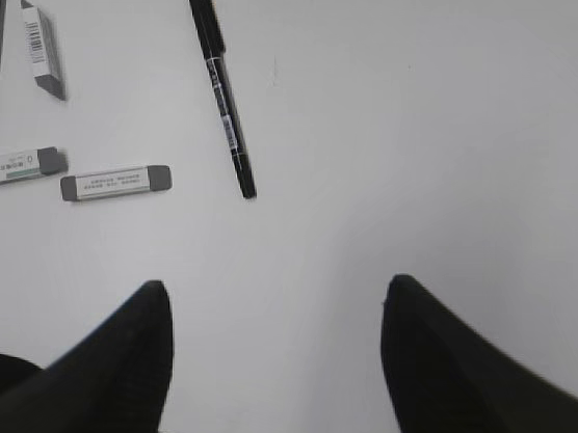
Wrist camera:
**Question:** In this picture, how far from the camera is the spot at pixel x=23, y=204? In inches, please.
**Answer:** 12.6 inches from the camera.

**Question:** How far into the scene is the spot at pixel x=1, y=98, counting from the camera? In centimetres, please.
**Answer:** 32.4 centimetres or so.

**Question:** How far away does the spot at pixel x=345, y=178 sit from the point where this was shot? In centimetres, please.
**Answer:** I'd say 32.3 centimetres.

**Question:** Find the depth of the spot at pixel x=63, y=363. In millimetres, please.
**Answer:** The depth is 82 millimetres.

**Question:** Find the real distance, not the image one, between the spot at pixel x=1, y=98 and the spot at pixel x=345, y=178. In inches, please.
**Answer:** It's about 8.8 inches.

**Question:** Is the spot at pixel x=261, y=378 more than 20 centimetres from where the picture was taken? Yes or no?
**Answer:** yes

